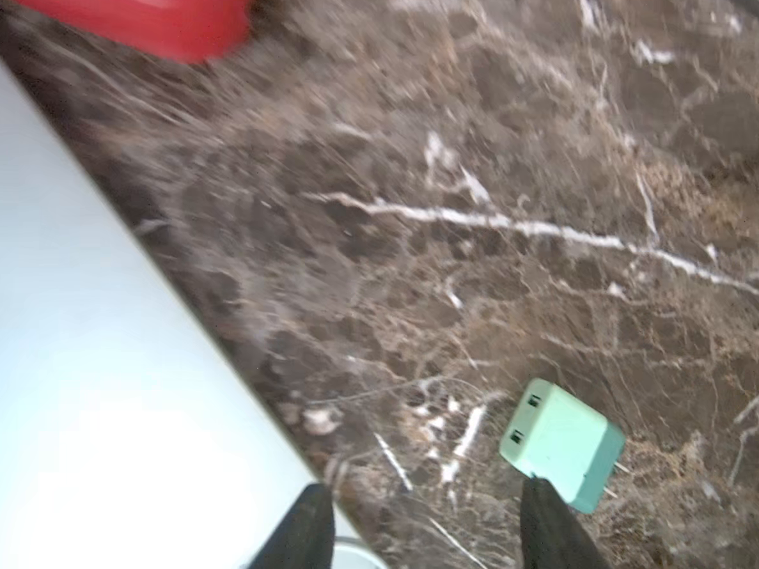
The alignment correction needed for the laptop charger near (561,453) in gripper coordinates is 62 mm right and 76 mm down.
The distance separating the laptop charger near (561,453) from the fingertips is 125 mm.
